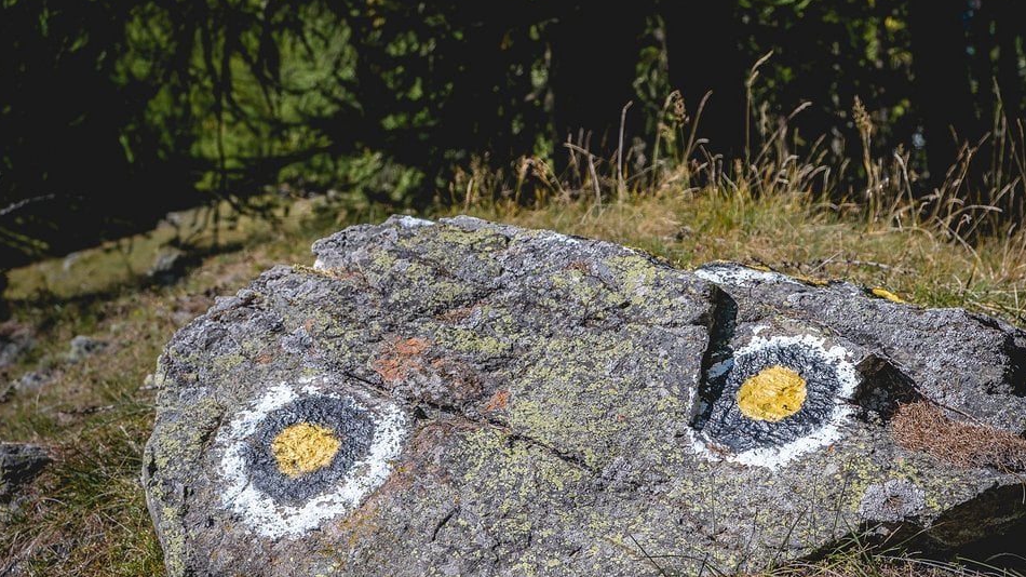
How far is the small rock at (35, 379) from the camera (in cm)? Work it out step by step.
Edge pixels: (13, 386), (53, 372)
Physical size ≈ 30.8 cm
Size in the image = sqrt((53 - 13)^2 + (386 - 372)^2) = 42 px
Focal length ≈ 830 px
Depth = focal length * physical size / size in the image = 830 * 30.8 / 42 = 608.7 cm
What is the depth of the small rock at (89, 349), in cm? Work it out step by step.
Edge pixels: (66, 357), (108, 341)
Physical size ≈ 33.4 cm
Size in the image = sqrt((108 - 66)^2 + (357 - 341)^2) = 45 px
Depth = focal length * physical size / size in the image = 830 * 33.4 / 45 = 616.0 cm
